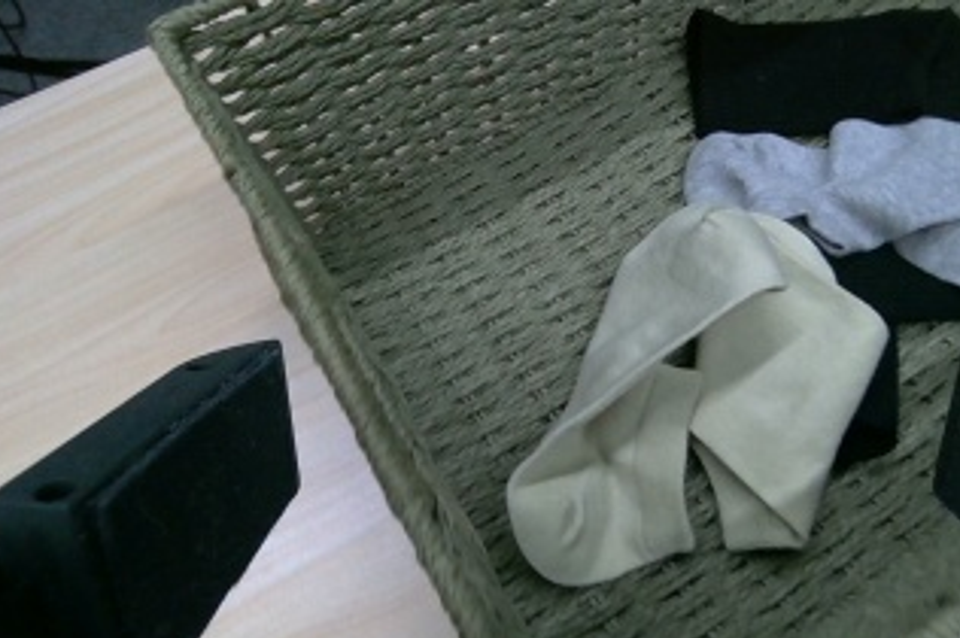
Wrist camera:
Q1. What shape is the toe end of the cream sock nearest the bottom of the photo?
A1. It is smoothly rounded.

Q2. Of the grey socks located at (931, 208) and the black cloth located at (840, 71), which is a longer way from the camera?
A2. the black cloth

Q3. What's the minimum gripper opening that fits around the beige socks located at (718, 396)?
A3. 10.0 cm

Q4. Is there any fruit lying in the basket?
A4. No, there isn't any fruit.

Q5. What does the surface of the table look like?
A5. It has a pale wood-grain pattern.

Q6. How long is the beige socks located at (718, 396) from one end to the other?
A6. 14.8 cm

